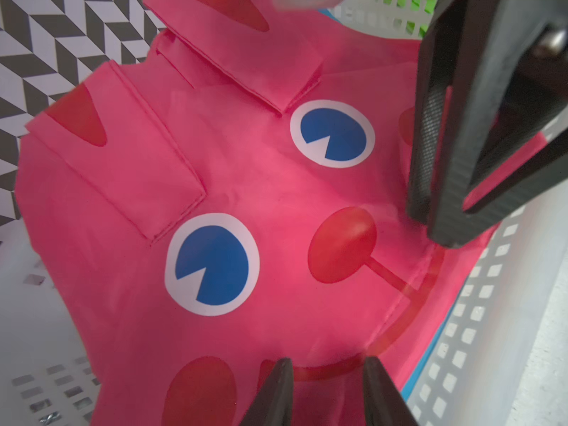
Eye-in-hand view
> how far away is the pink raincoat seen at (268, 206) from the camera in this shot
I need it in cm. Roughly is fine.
13 centimeters
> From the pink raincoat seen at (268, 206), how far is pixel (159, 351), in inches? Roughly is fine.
3 inches
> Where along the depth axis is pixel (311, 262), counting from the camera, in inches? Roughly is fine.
5 inches
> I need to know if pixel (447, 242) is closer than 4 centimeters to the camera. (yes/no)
No
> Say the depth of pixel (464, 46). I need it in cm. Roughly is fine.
7 centimeters
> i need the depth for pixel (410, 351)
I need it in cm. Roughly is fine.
10 centimeters
